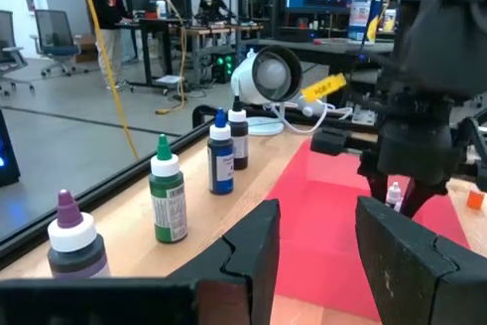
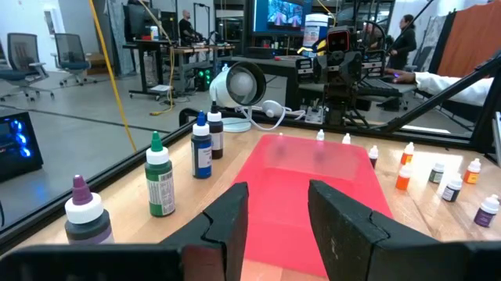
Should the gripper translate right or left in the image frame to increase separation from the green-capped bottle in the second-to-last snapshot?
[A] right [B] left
A
